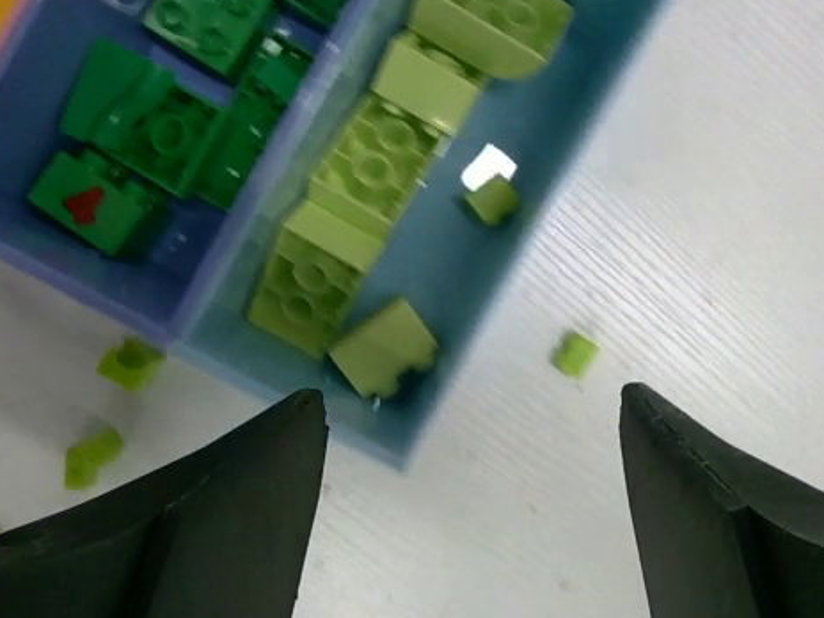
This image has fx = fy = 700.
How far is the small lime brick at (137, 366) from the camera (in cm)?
24.7
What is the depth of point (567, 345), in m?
0.28
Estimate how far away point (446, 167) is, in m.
0.27
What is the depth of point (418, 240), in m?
0.27
